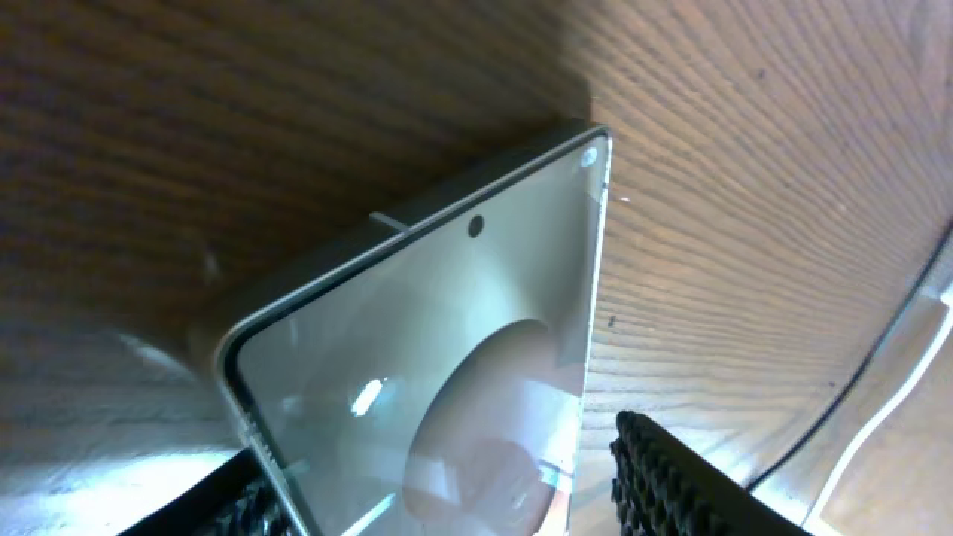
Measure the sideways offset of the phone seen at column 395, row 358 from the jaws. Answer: 1.2 centimeters left
